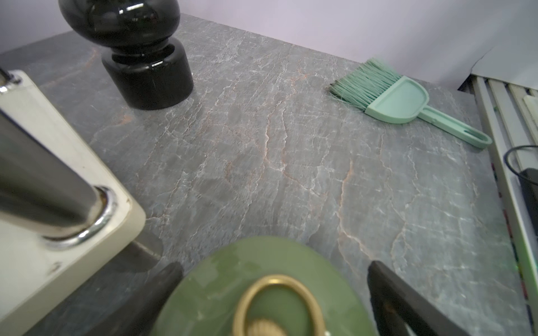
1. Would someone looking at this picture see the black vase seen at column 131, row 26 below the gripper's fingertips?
No.
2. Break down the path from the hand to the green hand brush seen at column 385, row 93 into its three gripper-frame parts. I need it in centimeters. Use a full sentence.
My fingers reach the green hand brush seen at column 385, row 93 once I move 16.2 cm right, 5.2 cm up and 21.9 cm forward.
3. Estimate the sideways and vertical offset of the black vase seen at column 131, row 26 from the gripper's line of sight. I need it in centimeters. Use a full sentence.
Pointing the fingers straight at the black vase seen at column 131, row 26 calls for a shift of 13.1 cm left and 11.8 cm up.
